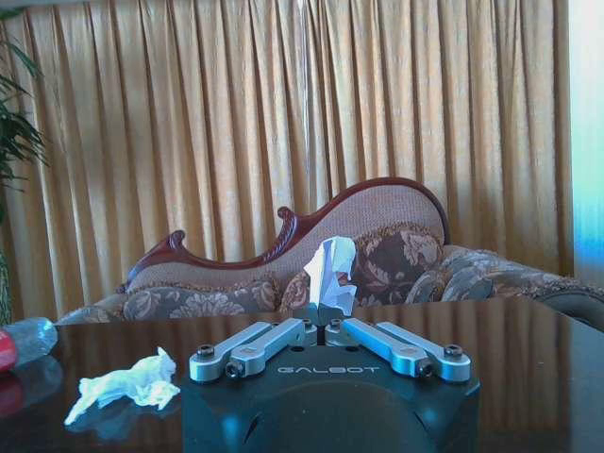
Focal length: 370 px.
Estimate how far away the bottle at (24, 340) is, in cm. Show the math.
Real span ~ 5.9 cm
Edge pixels: (18, 322), (31, 359)
Apparent span = sqrt((31 - 18)**2 + (359 - 322)**2) = 39 px
Distance from the camera = focal length * real span / apparent span = 370 * 5.9 / 39 = 56.0 cm
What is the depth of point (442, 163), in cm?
238.7
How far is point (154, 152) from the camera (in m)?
2.43
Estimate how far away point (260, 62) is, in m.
2.35
